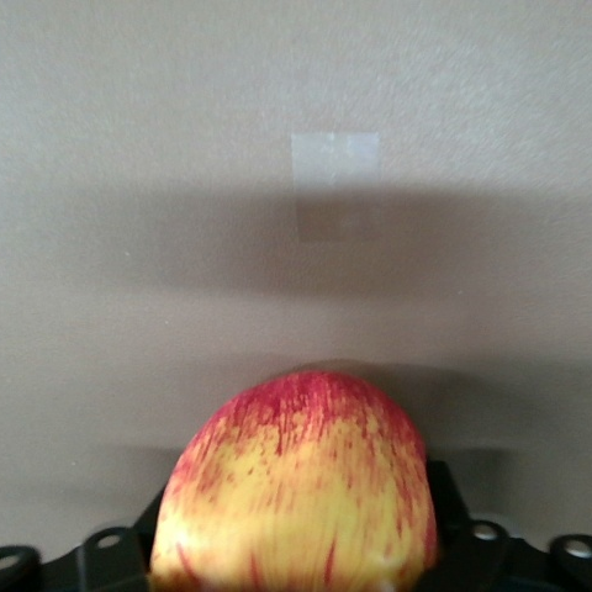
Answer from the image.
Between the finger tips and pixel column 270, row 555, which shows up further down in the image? Pixel column 270, row 555.
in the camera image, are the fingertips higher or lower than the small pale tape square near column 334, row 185 Lower.
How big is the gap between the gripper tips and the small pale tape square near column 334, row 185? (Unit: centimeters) 10.0 cm.
